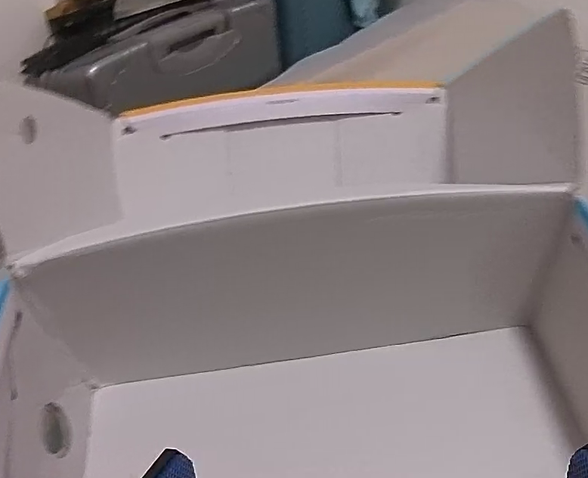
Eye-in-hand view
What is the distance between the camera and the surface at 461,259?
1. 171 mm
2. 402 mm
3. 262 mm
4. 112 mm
3
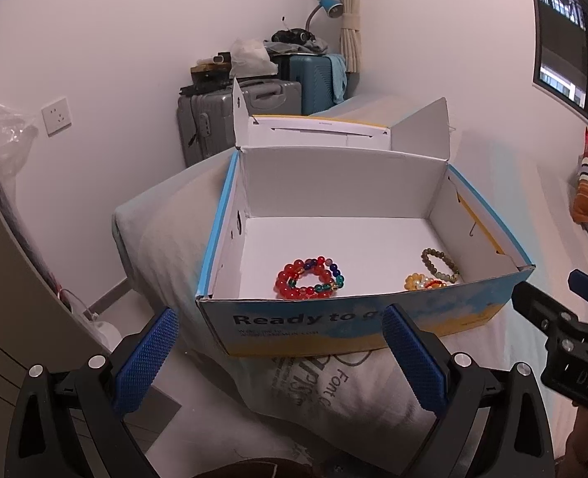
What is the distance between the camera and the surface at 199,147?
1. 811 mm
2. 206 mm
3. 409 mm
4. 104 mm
1
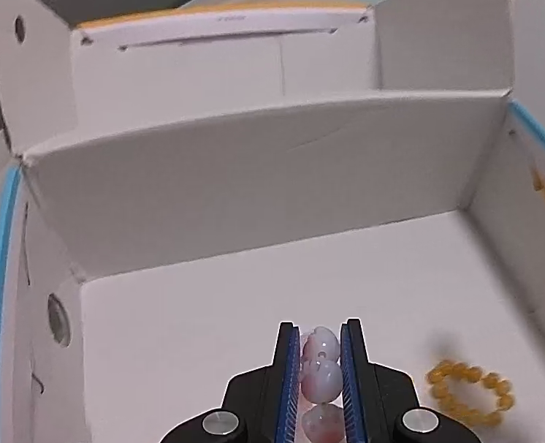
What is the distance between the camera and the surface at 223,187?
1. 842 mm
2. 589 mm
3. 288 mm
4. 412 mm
3
